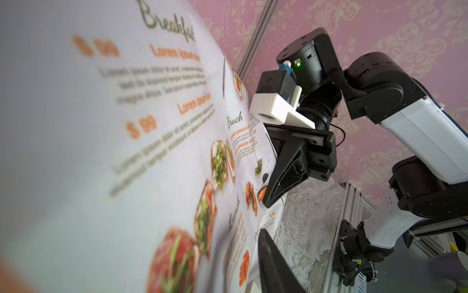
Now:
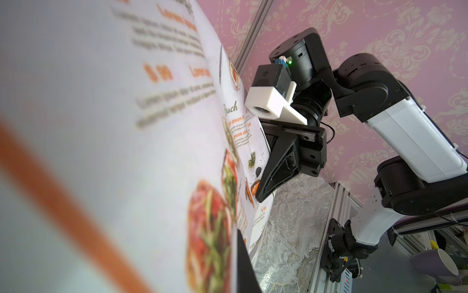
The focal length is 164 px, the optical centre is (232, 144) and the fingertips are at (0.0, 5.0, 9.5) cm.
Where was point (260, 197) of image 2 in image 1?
[267, 202]
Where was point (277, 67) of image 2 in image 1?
[281, 73]
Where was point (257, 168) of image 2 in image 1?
[264, 175]
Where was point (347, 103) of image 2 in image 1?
[359, 105]
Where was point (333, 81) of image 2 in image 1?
[343, 83]
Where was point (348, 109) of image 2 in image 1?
[360, 110]
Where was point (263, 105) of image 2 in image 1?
[268, 112]
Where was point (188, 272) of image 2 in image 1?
out of view
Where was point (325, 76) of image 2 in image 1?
[336, 77]
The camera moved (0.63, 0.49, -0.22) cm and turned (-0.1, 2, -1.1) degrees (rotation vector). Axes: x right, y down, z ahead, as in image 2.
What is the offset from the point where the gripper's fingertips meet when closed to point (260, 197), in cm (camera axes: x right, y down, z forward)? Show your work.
Match in image 1: (267, 202)
Lens distortion: small
Corrected for the turn = (267, 202) rotated by (0.1, -2, 1.1) degrees = (260, 202)
Disparity in y = 202 − 197 = 5 px, too small to triangulate
Depth ≈ 20.9 cm
Right of the camera ≈ 3.6 cm
Down from the camera ≈ 6.3 cm
Offset = (right, down, depth) − fingertips = (3.6, 6.3, 20.9) − (0.0, 5.0, 9.5) = (3.6, 1.3, 11.4) cm
Between the fingers? no
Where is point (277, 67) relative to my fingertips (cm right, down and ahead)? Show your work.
Match in image 1: (281, 73)
Lens distortion: small
Corrected for the turn = (281, 73) rotated by (0.1, -2, 1.1) degrees = (276, 74)
Disparity in y = 74 − 67 = 7 px, too small to triangulate
Depth ≈ 16.6 cm
Right of the camera ≈ 4.6 cm
Down from the camera ≈ -7.3 cm
Offset = (right, down, depth) − fingertips = (4.6, -7.3, 16.6) − (0.0, 5.0, 9.5) = (4.6, -12.3, 7.1) cm
Between the fingers? no
